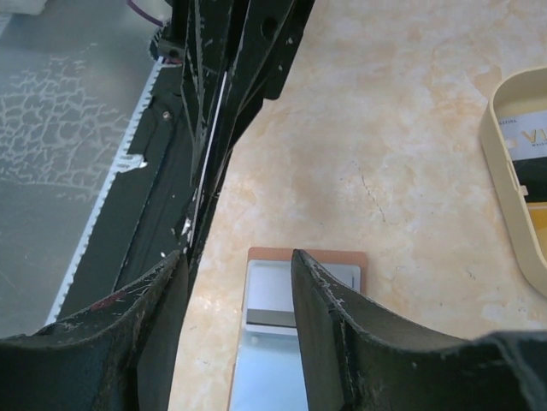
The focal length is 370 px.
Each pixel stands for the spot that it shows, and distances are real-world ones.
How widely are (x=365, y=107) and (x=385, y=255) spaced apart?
15.6 cm

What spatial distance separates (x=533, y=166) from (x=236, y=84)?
265 millimetres

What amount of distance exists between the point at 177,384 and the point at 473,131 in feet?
1.137

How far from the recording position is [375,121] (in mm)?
375

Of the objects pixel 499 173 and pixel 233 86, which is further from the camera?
pixel 499 173

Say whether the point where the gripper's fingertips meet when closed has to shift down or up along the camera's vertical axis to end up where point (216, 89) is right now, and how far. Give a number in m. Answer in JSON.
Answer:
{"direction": "up", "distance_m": 0.075}

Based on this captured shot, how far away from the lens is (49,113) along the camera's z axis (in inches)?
19.02

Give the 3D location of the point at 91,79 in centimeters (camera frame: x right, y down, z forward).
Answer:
(-25.2, -17.4, 49.3)

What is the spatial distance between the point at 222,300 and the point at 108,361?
0.920ft

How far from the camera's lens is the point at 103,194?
404 millimetres

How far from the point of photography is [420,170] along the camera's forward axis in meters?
0.343

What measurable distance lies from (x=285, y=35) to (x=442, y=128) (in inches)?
8.65

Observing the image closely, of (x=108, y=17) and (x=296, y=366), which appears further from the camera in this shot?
(x=108, y=17)

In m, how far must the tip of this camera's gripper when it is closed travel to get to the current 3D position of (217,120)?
0.068

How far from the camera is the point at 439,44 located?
1.301 feet

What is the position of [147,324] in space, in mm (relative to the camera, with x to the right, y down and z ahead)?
(-29, 27, 82)

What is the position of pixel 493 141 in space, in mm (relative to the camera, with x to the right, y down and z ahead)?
(177, -51, 309)

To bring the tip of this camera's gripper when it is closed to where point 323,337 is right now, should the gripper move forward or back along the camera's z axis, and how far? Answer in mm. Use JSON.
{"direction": "back", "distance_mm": 60}

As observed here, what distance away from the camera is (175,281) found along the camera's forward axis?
11.2cm

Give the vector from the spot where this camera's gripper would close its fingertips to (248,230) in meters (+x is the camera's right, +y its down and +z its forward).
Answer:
(-0.011, 0.003, 0.207)

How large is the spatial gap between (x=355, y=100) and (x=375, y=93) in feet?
0.070

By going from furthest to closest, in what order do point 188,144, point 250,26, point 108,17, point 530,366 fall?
point 108,17 > point 188,144 > point 250,26 > point 530,366

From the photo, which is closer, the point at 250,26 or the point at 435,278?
the point at 250,26

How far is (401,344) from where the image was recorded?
62 millimetres

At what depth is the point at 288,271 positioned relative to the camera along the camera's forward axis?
0.316 metres

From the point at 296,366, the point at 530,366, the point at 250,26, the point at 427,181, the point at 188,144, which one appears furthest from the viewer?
the point at 188,144

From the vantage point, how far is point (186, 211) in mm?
377
